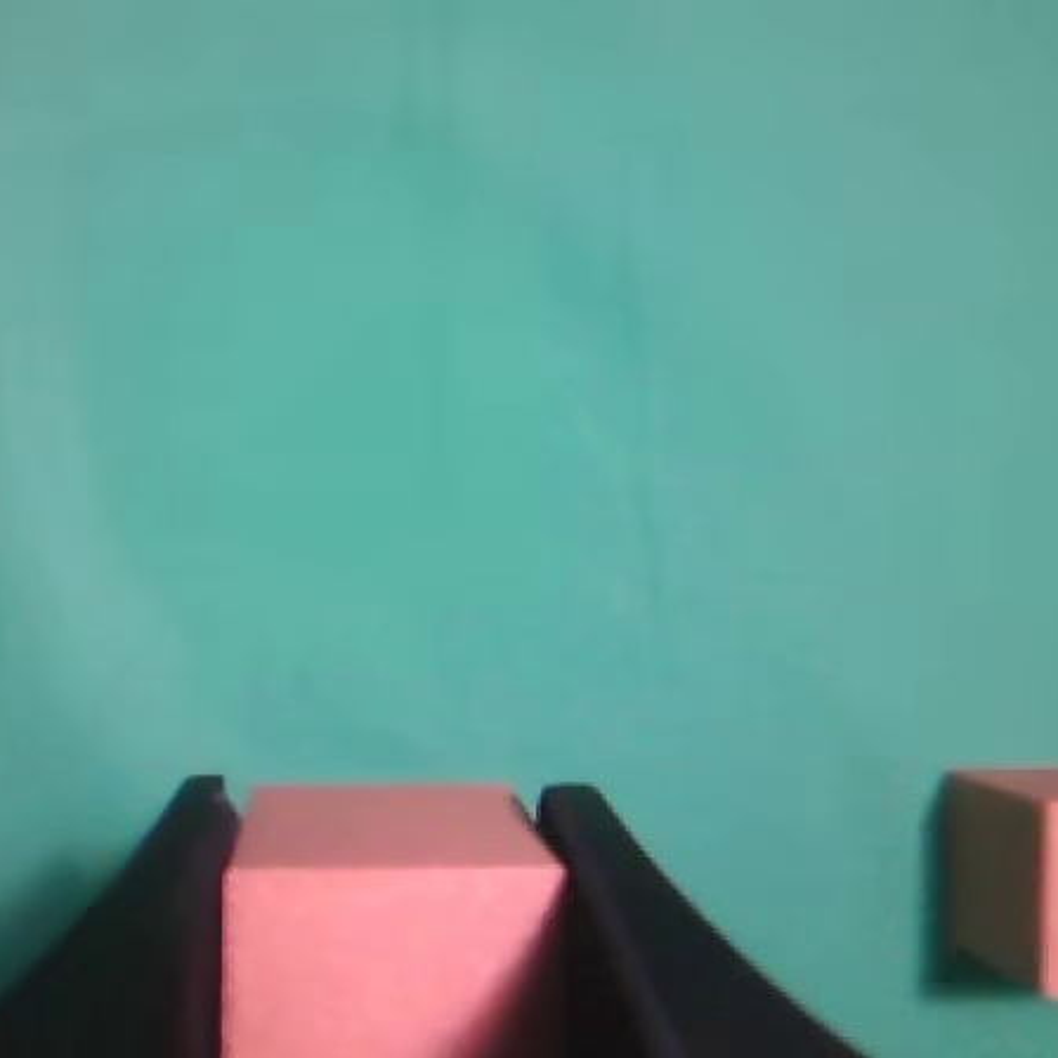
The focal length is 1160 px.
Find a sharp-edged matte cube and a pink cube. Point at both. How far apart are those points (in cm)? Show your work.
Sharp-edged matte cube: pixel (393, 990), depth ~ 9.8 cm
Pink cube: pixel (1047, 844), depth ~ 18.1 cm
Gap across the image ~ 10.2 cm
Depth gap = 18.1 - 9.8 = 8.3 cm
Distance = sqrt(gap across the image**2 + depth gap**2) = sqrt(10.2**2 + 8.3**2) = 13.2 cm
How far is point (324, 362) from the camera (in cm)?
19.8
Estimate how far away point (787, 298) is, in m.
0.20
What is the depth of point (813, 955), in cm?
20.5
